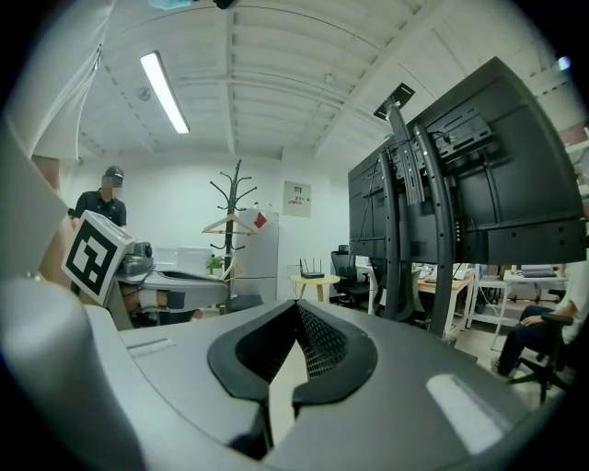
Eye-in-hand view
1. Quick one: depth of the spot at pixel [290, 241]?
About 212.7 cm from the camera.
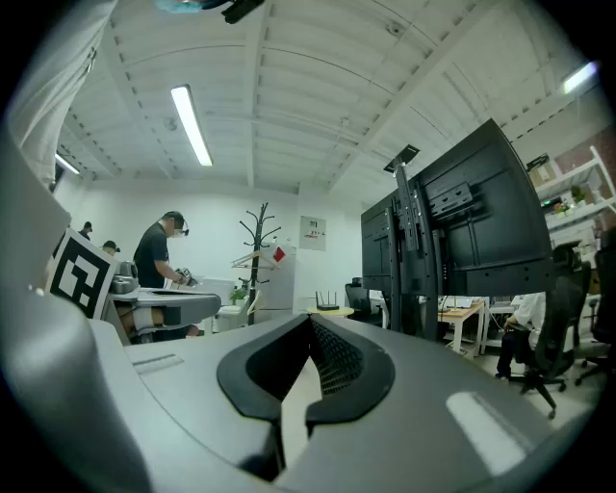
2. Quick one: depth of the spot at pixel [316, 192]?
About 268.7 cm from the camera.
